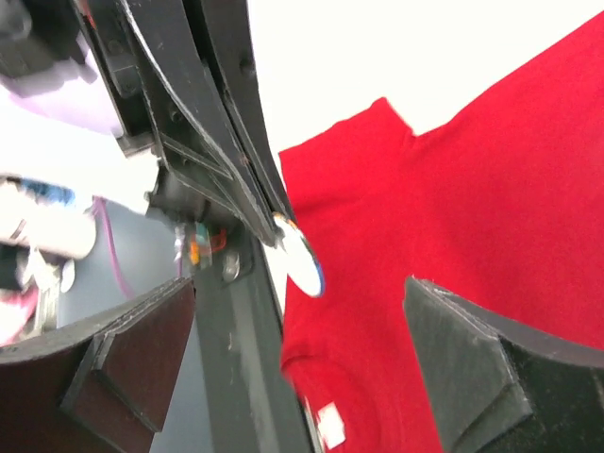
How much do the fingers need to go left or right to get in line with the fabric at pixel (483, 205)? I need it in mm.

right by 197

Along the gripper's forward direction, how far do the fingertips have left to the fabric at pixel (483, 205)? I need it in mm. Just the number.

187

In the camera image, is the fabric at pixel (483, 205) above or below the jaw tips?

above

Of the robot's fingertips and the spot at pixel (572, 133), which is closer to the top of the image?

the spot at pixel (572, 133)

